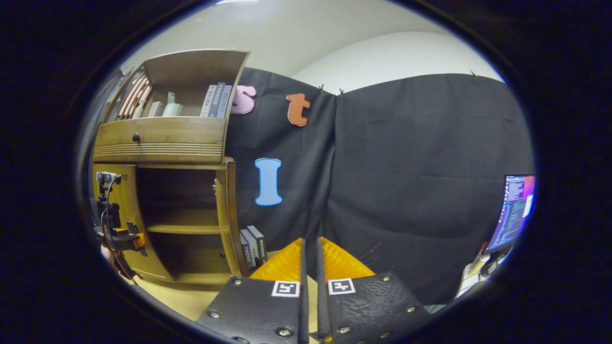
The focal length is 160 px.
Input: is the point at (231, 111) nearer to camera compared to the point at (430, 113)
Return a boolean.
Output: false
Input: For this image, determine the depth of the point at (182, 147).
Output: Roughly 311 mm from the viewpoint.
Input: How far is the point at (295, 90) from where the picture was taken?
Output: 963 mm from the camera.
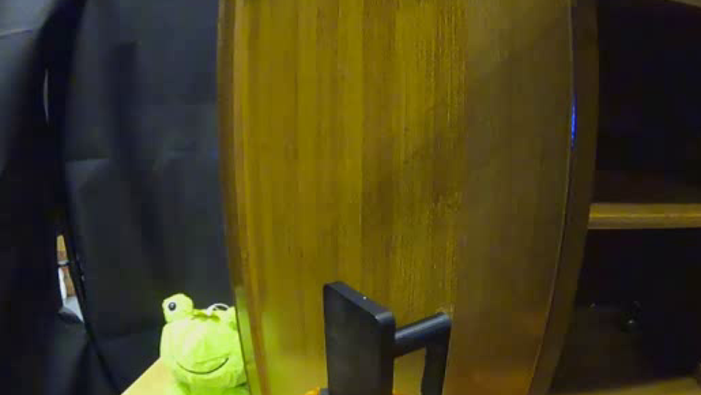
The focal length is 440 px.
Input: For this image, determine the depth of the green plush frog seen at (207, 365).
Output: Roughly 438 mm from the viewpoint.
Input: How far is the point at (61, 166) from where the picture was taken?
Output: 568 mm from the camera.
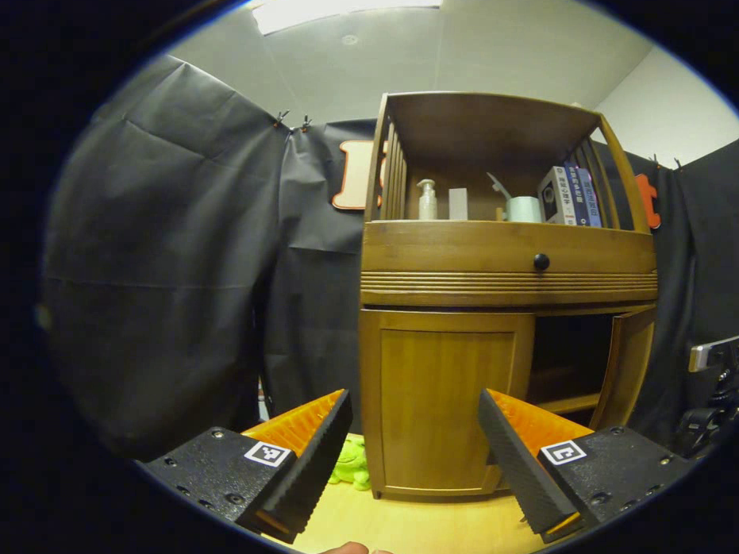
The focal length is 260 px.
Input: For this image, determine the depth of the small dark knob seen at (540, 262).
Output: Roughly 296 mm from the viewpoint.
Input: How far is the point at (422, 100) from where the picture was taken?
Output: 476 mm from the camera.
